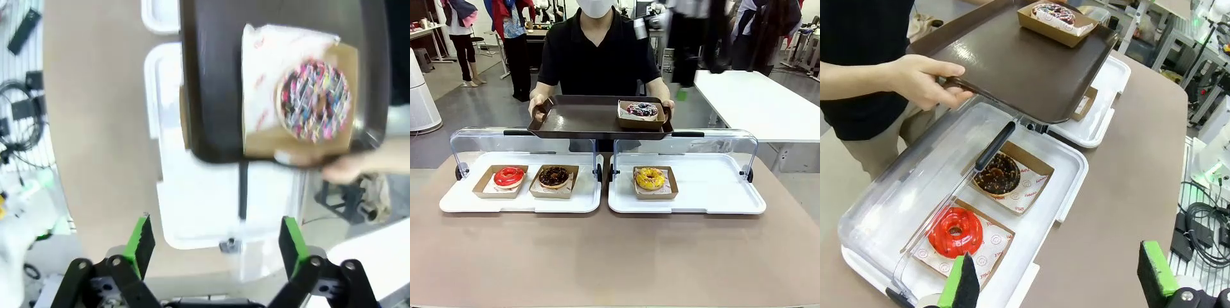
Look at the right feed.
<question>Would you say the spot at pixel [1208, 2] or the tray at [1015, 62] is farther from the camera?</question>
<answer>The spot at pixel [1208, 2]</answer>
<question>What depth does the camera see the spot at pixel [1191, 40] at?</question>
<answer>Approx. 195 centimeters</answer>
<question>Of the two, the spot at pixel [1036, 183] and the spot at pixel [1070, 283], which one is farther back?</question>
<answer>The spot at pixel [1036, 183]</answer>
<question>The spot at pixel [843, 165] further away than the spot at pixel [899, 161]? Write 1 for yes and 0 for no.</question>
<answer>1</answer>
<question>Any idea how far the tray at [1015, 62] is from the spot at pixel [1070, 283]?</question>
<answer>Approx. 41 centimeters</answer>
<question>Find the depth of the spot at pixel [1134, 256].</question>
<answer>Approx. 56 centimeters</answer>
